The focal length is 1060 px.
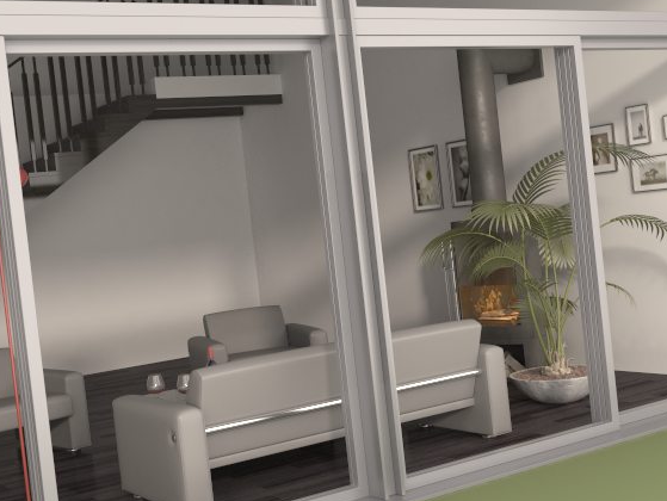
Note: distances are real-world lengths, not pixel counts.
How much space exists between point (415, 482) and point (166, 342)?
22.9ft

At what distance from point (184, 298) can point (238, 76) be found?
2571 millimetres

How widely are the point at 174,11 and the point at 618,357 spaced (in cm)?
484

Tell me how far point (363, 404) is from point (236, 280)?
24.1 ft

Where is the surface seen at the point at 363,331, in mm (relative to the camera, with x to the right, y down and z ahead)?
(139, 379, 4988)

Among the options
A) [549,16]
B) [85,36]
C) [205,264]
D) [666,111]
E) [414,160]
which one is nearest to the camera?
[85,36]

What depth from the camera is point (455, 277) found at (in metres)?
8.91

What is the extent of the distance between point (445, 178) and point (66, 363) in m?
4.56

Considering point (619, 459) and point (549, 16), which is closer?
point (619, 459)

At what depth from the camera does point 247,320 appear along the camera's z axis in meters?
8.55

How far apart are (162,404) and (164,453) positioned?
0.79ft

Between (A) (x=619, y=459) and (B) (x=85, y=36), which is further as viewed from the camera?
(A) (x=619, y=459)

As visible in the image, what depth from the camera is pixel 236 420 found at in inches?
206

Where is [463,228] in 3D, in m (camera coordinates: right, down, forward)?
(0.87, -0.15, 7.13)

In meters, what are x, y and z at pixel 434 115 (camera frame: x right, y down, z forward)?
(0.90, -1.21, 9.46)

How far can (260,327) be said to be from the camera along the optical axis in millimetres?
8551

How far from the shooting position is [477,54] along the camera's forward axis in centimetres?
806

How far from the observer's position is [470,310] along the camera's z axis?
8603 millimetres

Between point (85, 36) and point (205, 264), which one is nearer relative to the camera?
point (85, 36)

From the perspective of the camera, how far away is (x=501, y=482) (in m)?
5.17

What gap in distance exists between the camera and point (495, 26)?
5532mm

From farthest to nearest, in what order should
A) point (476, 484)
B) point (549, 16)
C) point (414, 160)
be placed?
1. point (414, 160)
2. point (549, 16)
3. point (476, 484)

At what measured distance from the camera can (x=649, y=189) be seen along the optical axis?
7.59 m
